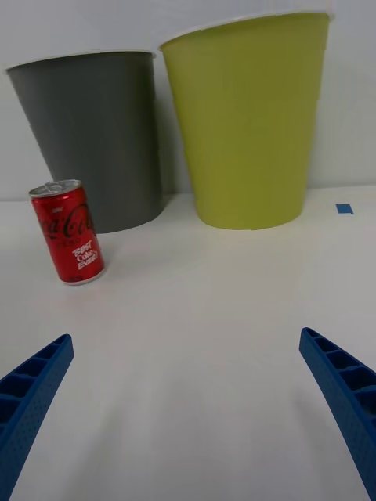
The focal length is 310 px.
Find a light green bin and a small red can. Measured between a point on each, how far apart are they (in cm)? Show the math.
Light green bin: at (246, 120), depth ≈ 33.9 cm
Small red can: at (68, 232), depth ≈ 30.8 cm
Difference across the image ≈ 22.4 cm
Depth difference = 33.9 - 30.8 = 3.1 cm
Total distance = √(difference across the image² + depth difference²) = √(22.4² + 3.1²) = 22.6 cm
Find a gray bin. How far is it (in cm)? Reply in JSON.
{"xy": [95, 139], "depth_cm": 39.4}
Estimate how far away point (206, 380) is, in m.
0.209
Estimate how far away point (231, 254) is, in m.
0.360
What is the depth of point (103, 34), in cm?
48.7
